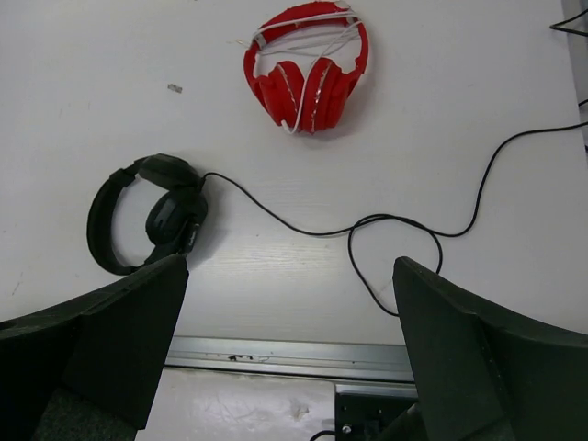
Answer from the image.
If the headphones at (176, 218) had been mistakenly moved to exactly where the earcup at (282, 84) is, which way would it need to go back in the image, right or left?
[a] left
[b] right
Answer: a
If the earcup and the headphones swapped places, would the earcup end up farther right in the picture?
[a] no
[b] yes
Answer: a
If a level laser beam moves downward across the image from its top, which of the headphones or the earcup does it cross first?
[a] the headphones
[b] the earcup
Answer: b
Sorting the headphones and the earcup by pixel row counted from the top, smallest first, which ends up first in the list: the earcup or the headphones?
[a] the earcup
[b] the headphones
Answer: a
